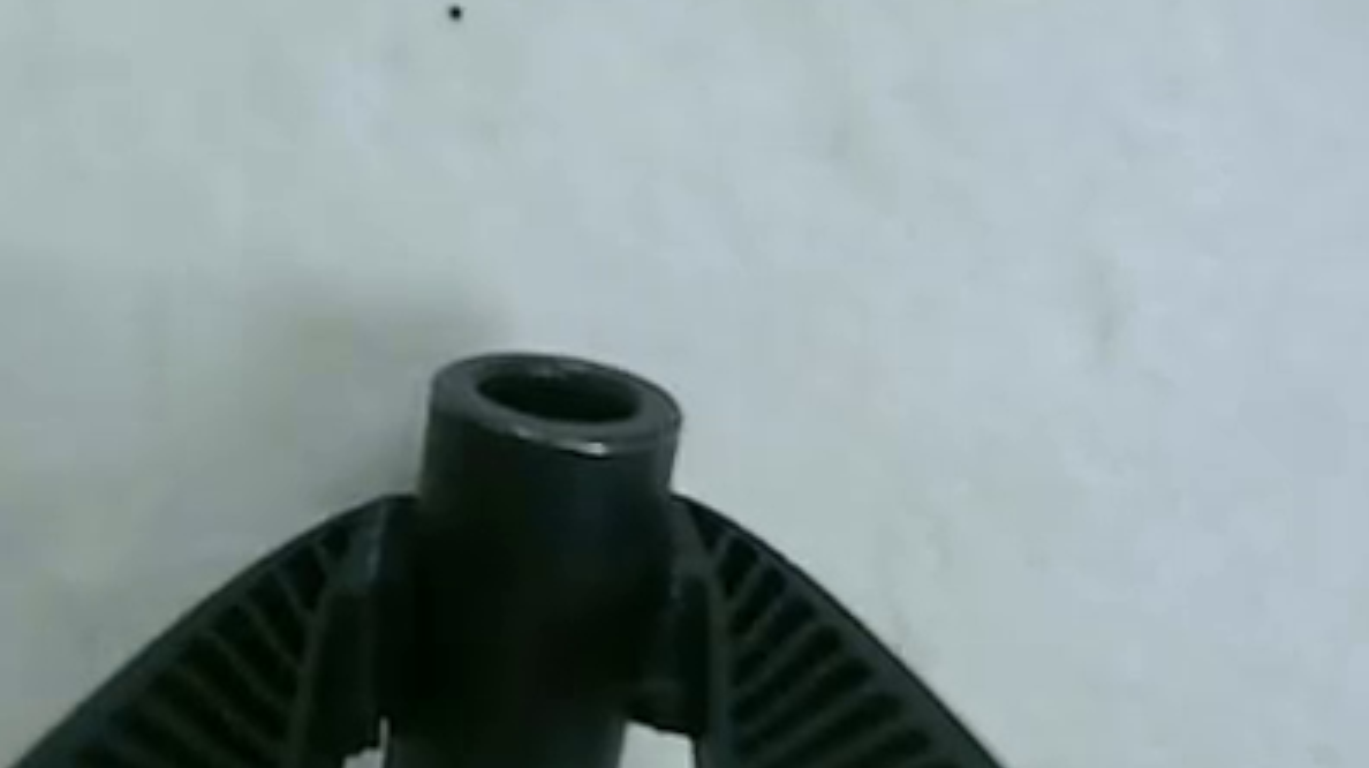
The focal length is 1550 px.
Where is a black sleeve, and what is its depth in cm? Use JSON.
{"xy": [523, 683], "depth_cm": 12.6}
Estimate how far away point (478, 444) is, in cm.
12.2
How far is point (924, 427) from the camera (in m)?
0.169
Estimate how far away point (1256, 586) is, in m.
0.175
